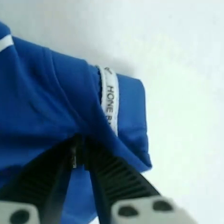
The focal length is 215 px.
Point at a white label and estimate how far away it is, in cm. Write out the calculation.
Location: (110, 106)
Opposite edges: (107, 67), (114, 132)
Span in pixels = sqrt((114 - 107)^2 + (132 - 67)^2) = 65 px
Physical span: about 3.8 cm
Distance from the camera = focal length * physical span / span in pixels = 215 * 3.8 / 65 = 12.6 cm
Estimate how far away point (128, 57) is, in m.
0.126
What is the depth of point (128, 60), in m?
0.127
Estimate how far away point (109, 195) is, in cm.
8.5
